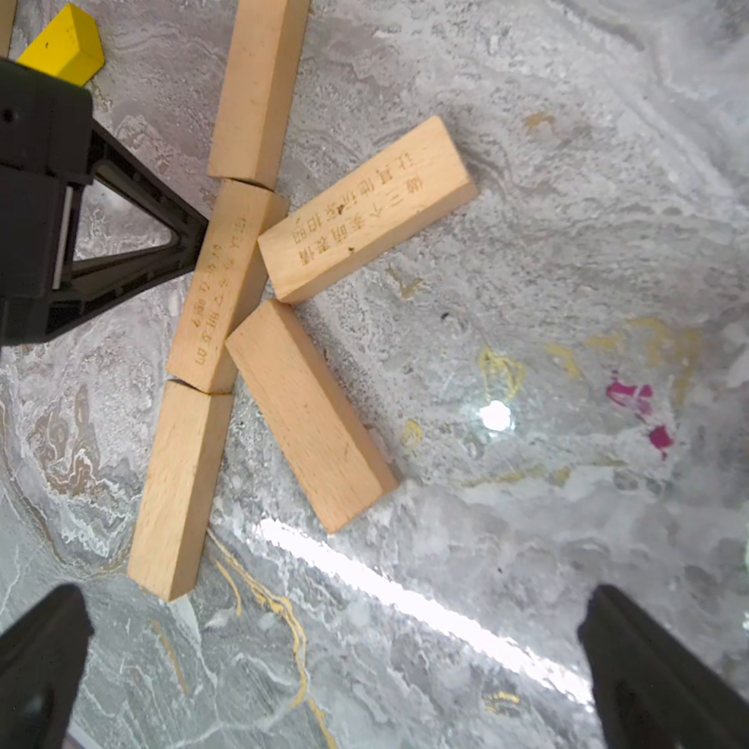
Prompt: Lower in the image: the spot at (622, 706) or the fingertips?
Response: the spot at (622, 706)

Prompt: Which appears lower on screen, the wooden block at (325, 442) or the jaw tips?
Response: the jaw tips

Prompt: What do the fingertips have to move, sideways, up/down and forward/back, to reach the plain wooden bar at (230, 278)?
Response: 39 millimetres to the left, then 16 millimetres up, then 118 millimetres forward

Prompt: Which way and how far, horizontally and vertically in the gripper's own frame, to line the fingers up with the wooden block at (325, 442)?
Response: 2 millimetres to the left, then 20 millimetres down

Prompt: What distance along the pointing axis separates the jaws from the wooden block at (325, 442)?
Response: about 73 millimetres

